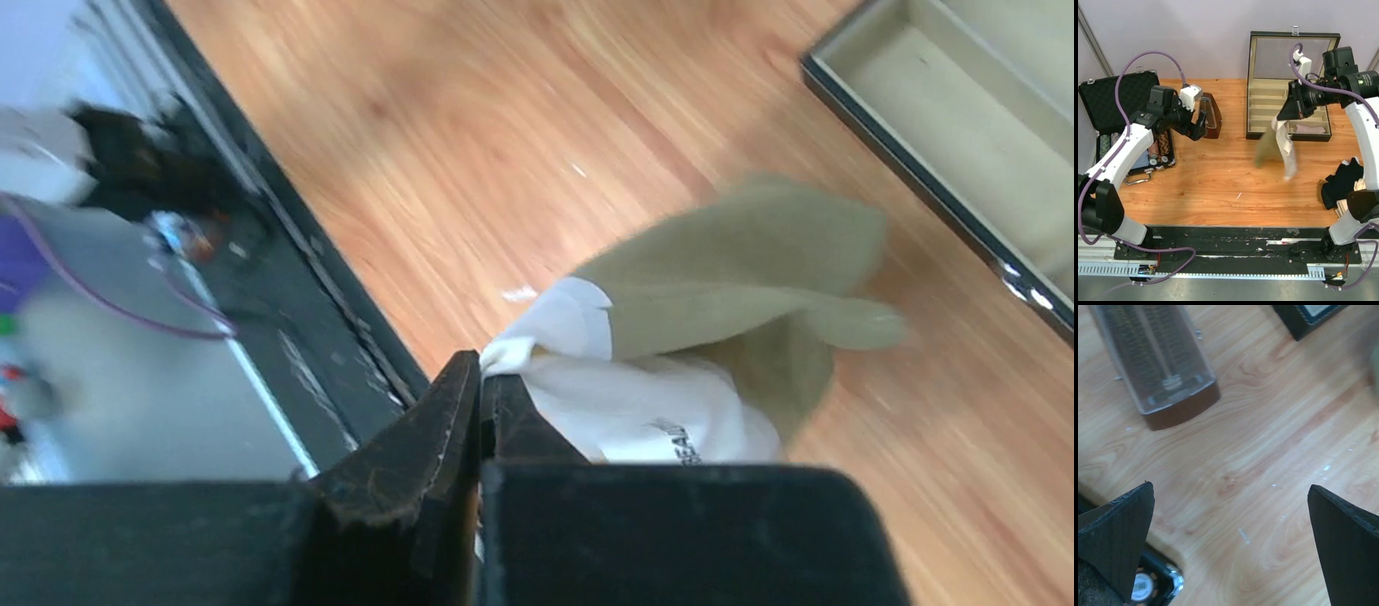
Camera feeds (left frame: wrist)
For pixel x=348, y=77 and pixel x=697, y=100, how much farther from the camera is the first? (Unit: mm)
Answer: 125
Find the distance between pixel x=681, y=0 and the camera. (Unit: mm)
Answer: 446
Please tell me the depth of pixel x=30, y=27 as seen from the camera. (Unit: mm)
Answer: 699
What is the distance between pixel x=697, y=100 and pixel x=681, y=0, measured point to point? (Unit: mm)
Answer: 72
Determine the distance from pixel x=145, y=9 to pixel x=30, y=27. (Unit: mm)
Answer: 147
